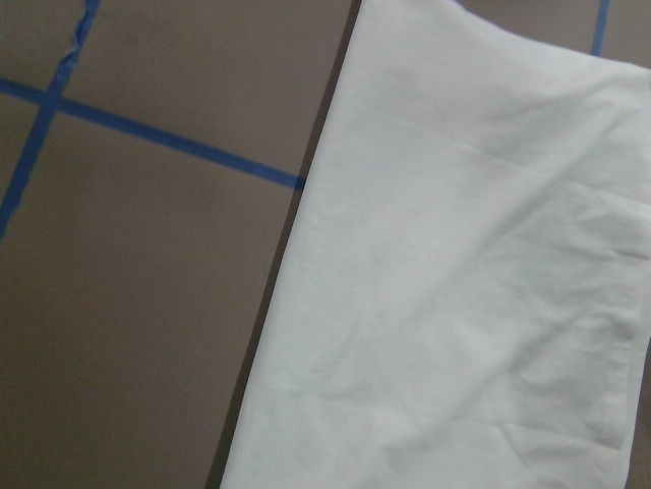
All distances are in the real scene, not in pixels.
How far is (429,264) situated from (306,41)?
192 mm

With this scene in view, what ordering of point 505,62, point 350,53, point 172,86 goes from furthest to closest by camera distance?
point 505,62
point 350,53
point 172,86

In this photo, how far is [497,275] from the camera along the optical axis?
378 millimetres

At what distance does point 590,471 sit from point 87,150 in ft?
1.47

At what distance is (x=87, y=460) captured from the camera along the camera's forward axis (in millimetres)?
296

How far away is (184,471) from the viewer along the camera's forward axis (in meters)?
0.31

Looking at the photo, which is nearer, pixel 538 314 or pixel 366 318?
pixel 366 318

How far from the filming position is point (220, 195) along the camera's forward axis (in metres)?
0.33

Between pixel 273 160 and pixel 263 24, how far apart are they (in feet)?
0.33

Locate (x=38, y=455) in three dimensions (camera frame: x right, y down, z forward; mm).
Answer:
(-177, 128, 289)

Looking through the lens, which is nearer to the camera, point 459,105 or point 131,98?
point 131,98

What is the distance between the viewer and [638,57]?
0.44 m

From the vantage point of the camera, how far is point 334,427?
33.4 cm

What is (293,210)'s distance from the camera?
0.34 m

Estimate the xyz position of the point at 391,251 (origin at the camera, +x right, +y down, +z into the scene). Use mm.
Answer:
(49, 3, 357)

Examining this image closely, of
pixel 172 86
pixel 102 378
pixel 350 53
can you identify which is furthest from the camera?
pixel 350 53

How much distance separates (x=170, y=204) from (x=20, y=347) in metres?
0.13

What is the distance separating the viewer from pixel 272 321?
0.33 meters

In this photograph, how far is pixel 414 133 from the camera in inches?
14.55

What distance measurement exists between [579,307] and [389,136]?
0.21 m

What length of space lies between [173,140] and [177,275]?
0.09 meters

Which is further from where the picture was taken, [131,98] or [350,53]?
[350,53]

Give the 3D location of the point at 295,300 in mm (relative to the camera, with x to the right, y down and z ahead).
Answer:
(-21, 37, 332)
